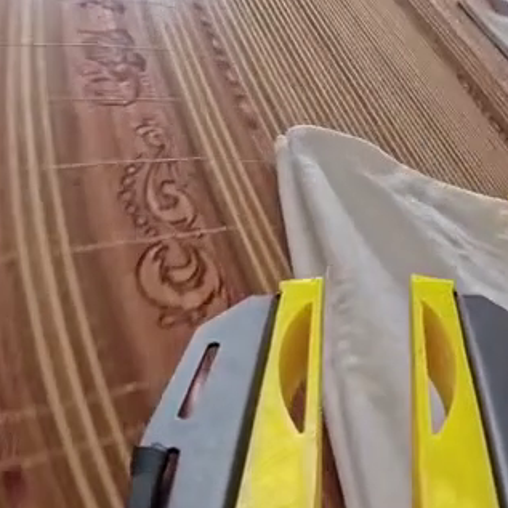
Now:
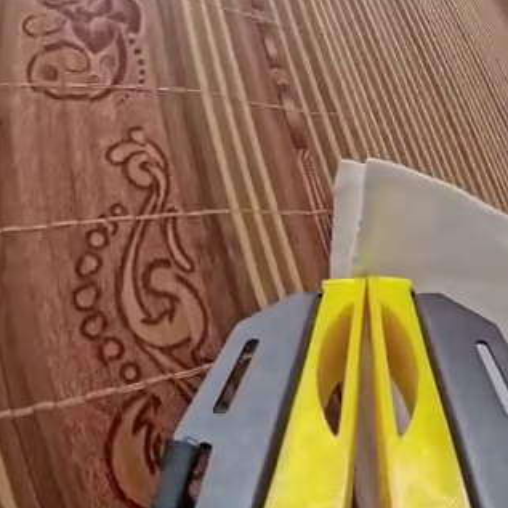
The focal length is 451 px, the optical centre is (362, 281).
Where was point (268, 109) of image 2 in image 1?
[233, 114]
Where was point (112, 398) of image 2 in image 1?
[148, 249]
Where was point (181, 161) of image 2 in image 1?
[182, 140]
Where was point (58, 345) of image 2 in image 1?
[117, 223]
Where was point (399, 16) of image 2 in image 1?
[327, 54]
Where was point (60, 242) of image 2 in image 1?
[116, 176]
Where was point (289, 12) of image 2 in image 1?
[243, 59]
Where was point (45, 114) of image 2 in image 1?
[102, 118]
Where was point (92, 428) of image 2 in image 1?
[135, 263]
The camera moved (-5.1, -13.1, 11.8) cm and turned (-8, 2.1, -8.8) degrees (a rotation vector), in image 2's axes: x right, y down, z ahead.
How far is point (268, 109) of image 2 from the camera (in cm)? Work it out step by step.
Match in image 1: (233, 114)
Lens distortion: too large to triangulate
Estimated depth ≈ 26.0 cm
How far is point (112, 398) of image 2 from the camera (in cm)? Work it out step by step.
Match in image 1: (148, 249)
Lens distortion: too large to triangulate
Estimated depth ≈ 15.9 cm
